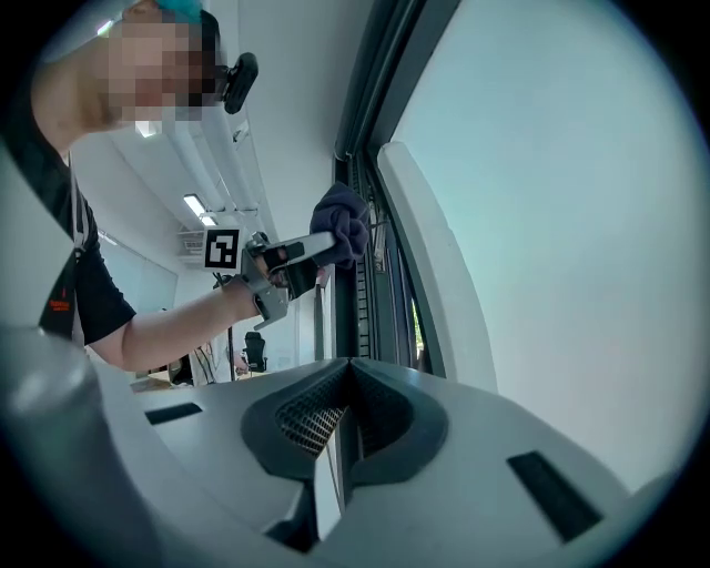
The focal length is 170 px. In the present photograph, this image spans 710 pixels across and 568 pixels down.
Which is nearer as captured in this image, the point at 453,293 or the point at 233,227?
the point at 233,227

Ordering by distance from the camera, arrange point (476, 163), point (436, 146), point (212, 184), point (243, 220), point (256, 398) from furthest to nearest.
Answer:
point (243, 220)
point (212, 184)
point (436, 146)
point (476, 163)
point (256, 398)

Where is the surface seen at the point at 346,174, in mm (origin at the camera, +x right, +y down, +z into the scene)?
(-18, -245, 355)

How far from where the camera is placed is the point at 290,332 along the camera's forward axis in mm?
2572

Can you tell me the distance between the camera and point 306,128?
33.7 cm

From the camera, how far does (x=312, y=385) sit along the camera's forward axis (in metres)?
0.07

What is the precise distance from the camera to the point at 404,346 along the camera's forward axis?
26.6cm

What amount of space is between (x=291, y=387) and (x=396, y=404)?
0.05 m

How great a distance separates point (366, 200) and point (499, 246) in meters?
0.25

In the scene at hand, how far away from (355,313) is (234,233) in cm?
20.5

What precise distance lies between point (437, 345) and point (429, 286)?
0.10 m

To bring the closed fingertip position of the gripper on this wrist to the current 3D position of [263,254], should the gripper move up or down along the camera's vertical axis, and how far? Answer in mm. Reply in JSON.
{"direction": "up", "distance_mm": 86}

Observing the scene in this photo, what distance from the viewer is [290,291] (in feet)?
0.81

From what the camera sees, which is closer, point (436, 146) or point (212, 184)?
point (436, 146)

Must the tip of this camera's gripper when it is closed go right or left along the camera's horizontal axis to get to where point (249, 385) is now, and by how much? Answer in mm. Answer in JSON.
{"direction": "left", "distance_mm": 43}

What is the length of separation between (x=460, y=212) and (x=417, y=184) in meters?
0.11

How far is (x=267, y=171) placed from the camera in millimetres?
455

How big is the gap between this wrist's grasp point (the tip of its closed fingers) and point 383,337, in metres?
0.15

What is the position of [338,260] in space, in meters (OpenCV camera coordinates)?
(-0.022, -0.028, 0.241)

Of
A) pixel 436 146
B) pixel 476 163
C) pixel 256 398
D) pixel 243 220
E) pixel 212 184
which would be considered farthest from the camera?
pixel 243 220

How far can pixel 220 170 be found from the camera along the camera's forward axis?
1.866 feet

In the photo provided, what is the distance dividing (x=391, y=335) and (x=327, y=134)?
50.3cm

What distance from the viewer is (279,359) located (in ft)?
8.10

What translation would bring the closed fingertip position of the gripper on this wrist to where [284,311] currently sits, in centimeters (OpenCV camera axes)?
(-9.4, -0.7, 12.3)

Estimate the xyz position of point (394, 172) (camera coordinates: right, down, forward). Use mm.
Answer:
(83, -223, 309)

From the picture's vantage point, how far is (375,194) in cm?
32.7
